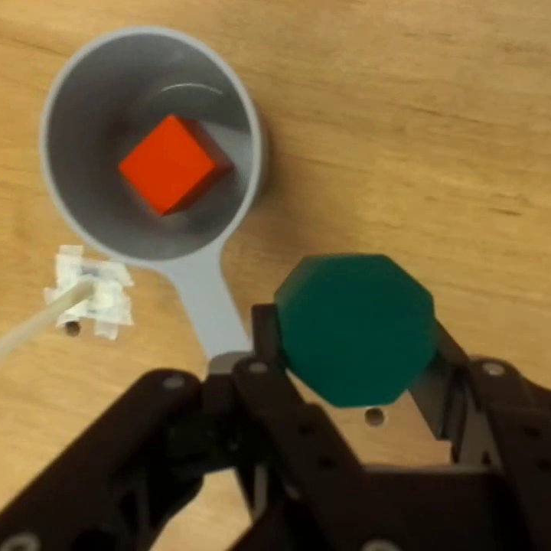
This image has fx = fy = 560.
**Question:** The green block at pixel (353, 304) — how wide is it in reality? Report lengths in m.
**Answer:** About 0.040 meters

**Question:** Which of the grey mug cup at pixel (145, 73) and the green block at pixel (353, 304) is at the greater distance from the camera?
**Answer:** The grey mug cup

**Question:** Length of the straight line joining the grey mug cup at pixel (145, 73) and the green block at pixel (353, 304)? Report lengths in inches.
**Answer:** About 5.9 inches

